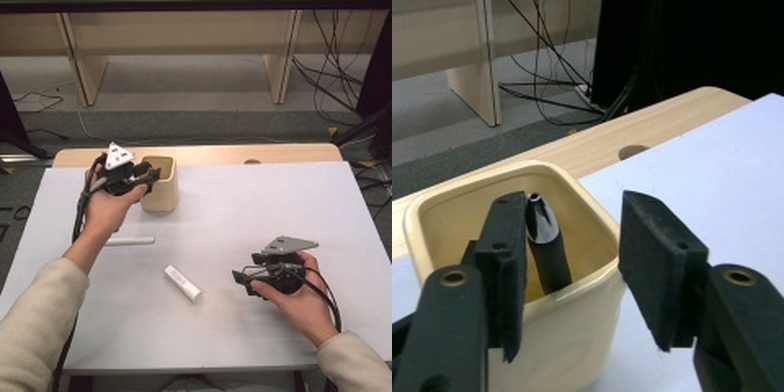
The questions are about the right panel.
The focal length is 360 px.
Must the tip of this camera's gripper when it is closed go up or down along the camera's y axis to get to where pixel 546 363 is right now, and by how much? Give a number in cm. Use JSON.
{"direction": "down", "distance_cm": 6.3}

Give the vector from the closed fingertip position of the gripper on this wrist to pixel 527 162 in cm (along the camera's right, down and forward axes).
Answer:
(-2.8, -2.5, 7.2)

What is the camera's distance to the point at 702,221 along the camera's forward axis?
1.082ft

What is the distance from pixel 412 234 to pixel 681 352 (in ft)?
0.607

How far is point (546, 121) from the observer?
180.5 centimetres

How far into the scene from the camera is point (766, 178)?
1.257 feet

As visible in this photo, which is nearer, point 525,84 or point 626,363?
point 626,363

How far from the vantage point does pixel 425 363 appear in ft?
0.155

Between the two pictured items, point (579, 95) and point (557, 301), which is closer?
point (557, 301)

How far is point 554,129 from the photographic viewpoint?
174.5cm

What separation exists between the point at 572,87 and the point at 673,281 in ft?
6.832

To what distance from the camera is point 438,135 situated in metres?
1.651

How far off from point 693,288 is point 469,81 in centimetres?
185.4

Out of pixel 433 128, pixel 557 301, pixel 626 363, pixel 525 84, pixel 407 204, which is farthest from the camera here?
pixel 525 84

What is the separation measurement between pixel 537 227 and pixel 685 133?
40.2 centimetres

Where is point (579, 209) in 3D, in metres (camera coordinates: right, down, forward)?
(-0.005, 0.007, 0.173)

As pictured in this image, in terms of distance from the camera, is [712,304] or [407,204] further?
[407,204]

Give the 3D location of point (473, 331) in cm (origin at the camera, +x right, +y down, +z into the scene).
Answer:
(-1.8, 2.1, 5.4)

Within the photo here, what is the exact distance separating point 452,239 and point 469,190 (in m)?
0.029

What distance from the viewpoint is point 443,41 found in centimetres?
133.9

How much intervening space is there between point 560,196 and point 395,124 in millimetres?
1824

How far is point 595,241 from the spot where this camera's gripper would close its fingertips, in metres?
0.054

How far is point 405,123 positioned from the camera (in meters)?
1.718

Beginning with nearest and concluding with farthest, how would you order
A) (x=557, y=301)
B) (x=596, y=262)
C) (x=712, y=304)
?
(x=712, y=304), (x=557, y=301), (x=596, y=262)

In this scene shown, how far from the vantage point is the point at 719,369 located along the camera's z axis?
70 mm

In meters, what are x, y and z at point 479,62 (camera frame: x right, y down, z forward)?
(-0.484, -0.595, 1.534)

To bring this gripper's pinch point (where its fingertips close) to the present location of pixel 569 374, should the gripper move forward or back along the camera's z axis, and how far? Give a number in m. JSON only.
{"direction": "forward", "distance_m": 0.060}
